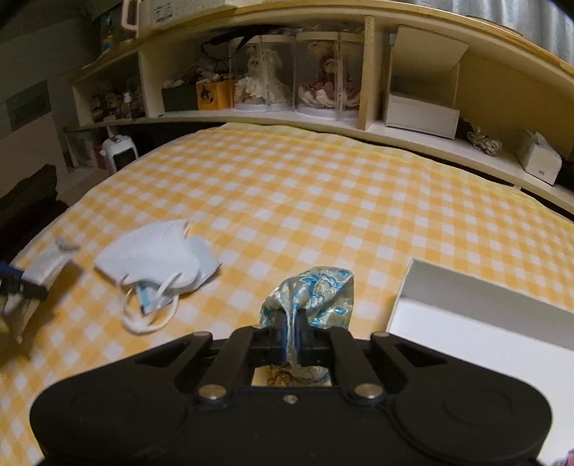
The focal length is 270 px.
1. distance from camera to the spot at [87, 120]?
97.0 cm
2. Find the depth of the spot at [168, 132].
74.8 cm
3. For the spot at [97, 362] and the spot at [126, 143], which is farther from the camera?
the spot at [126, 143]
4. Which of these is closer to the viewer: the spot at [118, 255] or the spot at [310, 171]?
the spot at [118, 255]
